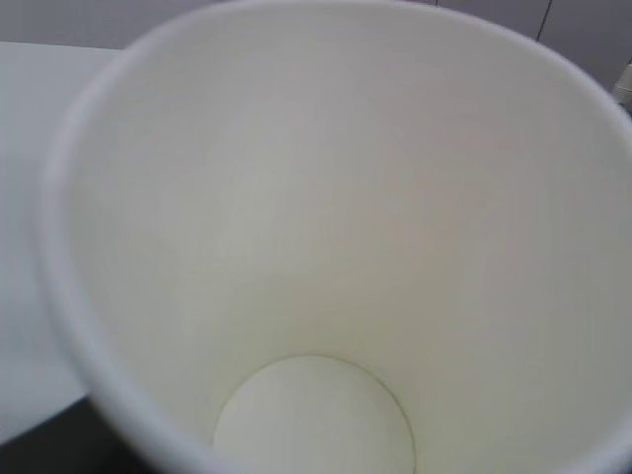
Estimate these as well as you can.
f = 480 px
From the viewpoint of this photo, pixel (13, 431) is 18 centimeters away.
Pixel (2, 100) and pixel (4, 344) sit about 23 centimeters from each other.
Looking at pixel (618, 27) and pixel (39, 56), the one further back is pixel (618, 27).
